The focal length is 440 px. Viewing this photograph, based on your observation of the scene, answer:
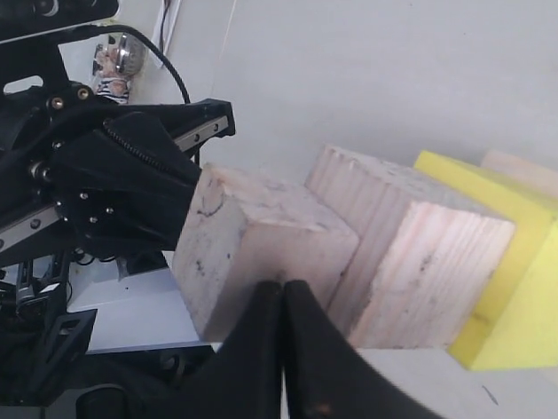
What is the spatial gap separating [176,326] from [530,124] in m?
1.228

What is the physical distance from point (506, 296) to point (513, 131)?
0.632 feet

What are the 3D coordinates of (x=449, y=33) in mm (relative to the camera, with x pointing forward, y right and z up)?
(354, 138, 143)

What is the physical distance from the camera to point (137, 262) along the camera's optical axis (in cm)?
142.4

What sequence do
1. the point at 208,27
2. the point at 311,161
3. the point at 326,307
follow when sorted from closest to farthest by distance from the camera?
the point at 326,307 < the point at 311,161 < the point at 208,27

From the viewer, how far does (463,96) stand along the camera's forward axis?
33.4 cm

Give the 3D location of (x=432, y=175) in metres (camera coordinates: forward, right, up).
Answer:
(0.172, 0.060, 0.013)

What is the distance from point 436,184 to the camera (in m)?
0.158

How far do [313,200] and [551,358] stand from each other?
0.373 ft

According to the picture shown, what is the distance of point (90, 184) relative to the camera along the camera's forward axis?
0.209 meters

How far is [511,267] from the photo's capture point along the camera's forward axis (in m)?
0.143

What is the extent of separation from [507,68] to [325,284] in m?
0.257

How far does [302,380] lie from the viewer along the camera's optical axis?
0.074 m

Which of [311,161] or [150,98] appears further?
[150,98]

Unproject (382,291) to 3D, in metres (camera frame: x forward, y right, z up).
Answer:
(0.128, 0.030, -0.024)

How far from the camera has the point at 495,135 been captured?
0.307 metres

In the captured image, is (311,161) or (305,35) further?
(305,35)

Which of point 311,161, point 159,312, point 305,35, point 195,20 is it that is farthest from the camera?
point 159,312

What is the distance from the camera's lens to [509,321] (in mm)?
148

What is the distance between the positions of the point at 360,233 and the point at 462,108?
246 mm

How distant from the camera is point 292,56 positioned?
0.558 meters

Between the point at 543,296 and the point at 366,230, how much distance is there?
0.071 meters

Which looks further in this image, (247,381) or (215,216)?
(215,216)
